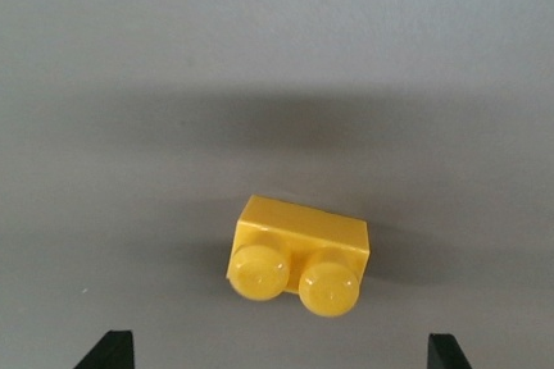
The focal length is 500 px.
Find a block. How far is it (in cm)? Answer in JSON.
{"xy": [291, 247], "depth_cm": 22.7}
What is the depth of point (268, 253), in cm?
21.5
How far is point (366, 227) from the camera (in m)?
0.253
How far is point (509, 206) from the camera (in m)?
0.257
